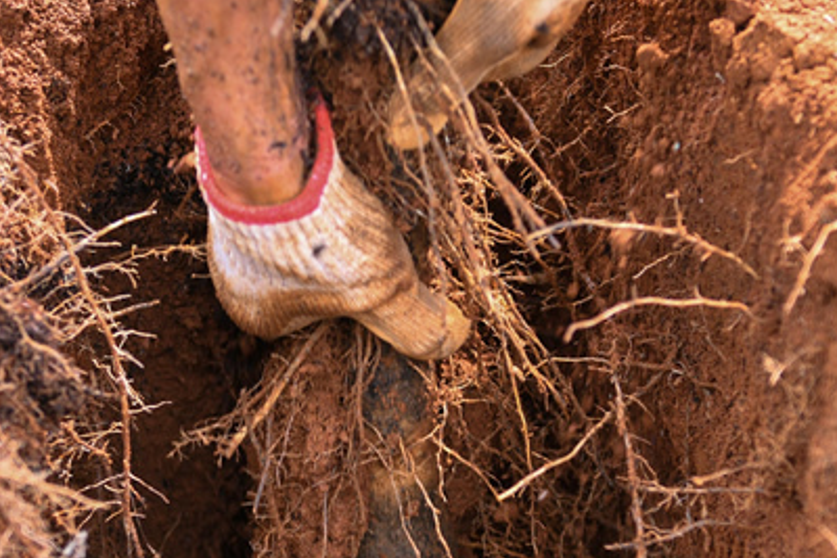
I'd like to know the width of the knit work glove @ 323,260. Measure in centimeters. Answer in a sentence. A gripper closing on the knit work glove @ 323,260 needs an opening of about 8.5 cm.
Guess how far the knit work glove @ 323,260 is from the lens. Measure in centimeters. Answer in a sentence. The knit work glove @ 323,260 has a depth from the camera of 69.1 cm.
